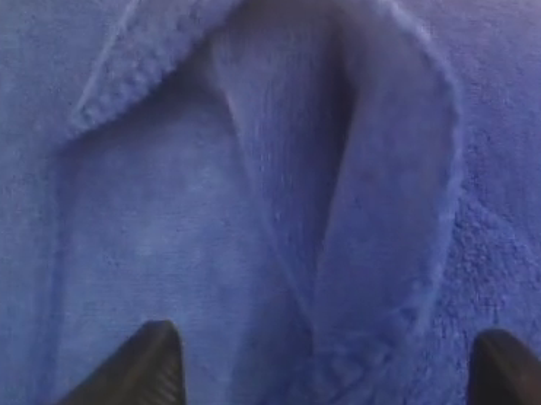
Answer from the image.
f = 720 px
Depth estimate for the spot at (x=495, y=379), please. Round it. ~4 inches.
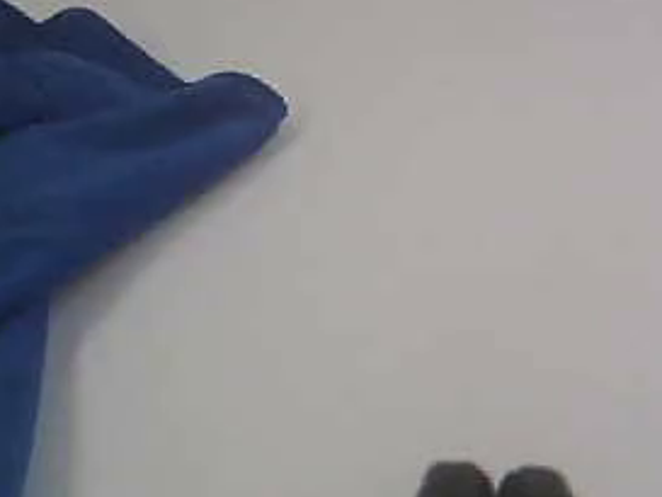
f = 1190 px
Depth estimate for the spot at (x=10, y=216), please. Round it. ~17 inches.
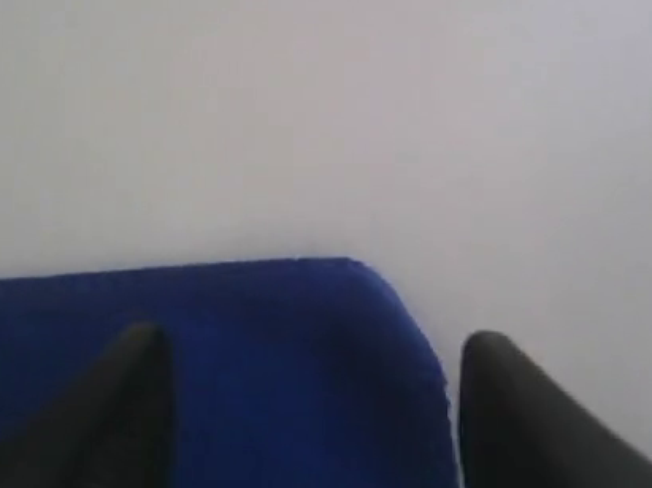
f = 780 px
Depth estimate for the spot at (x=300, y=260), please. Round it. ~8 inches.
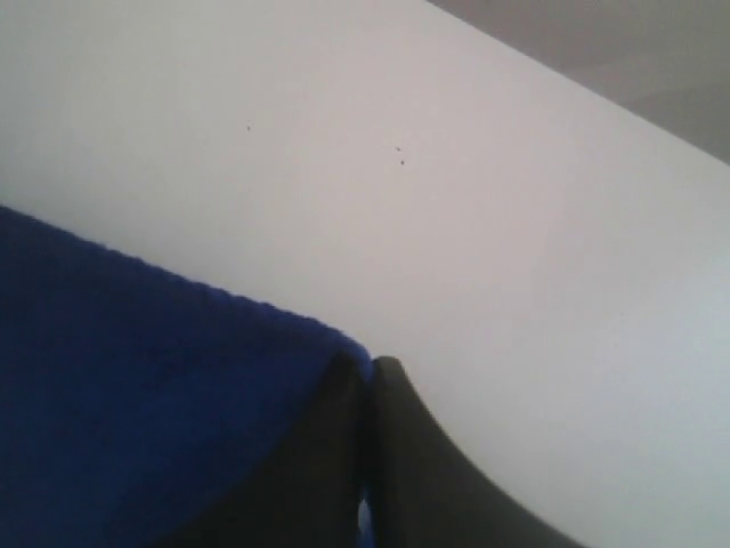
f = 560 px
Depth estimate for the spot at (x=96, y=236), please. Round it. ~8 inches.
